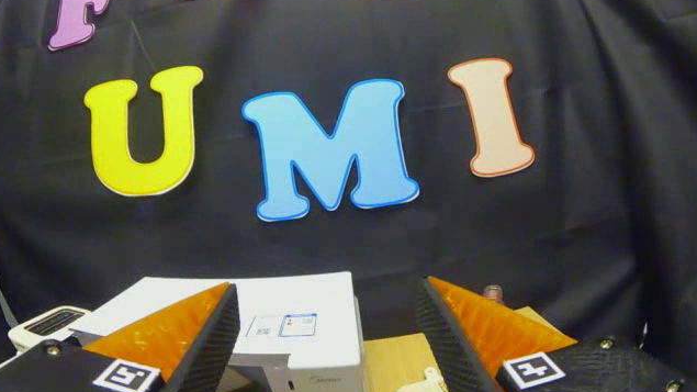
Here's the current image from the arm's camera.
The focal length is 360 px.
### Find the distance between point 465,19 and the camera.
Around 697 mm.

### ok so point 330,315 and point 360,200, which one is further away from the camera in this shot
Point 360,200.

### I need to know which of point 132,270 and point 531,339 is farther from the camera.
Point 132,270.

